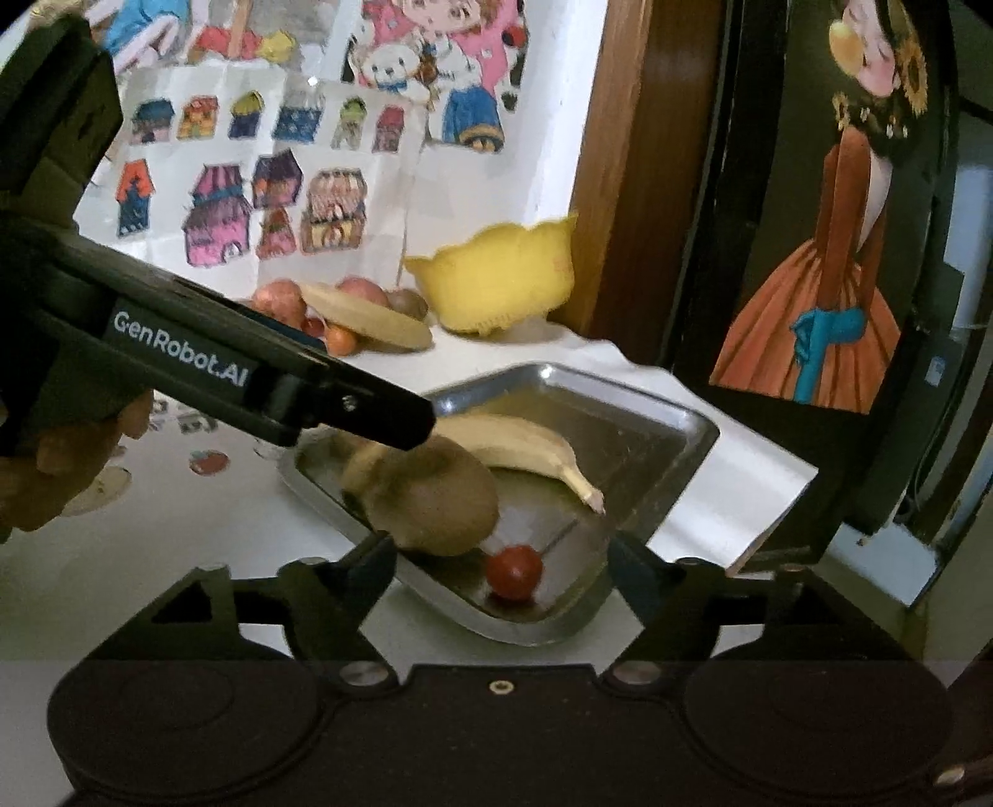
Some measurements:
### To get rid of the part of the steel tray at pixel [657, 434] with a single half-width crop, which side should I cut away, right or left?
right

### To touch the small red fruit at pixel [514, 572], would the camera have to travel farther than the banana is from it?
no

